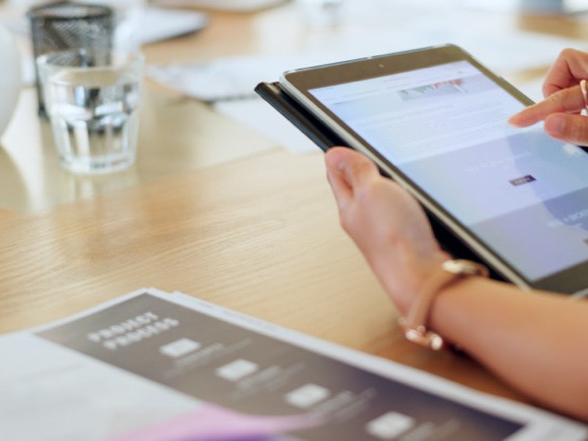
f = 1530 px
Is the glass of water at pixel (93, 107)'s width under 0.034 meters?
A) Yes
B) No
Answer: B
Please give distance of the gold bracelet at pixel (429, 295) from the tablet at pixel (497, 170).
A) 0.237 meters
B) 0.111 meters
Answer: B
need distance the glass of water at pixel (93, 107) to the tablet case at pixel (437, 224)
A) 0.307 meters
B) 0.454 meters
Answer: A
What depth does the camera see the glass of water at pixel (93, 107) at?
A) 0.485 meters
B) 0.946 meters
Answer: B
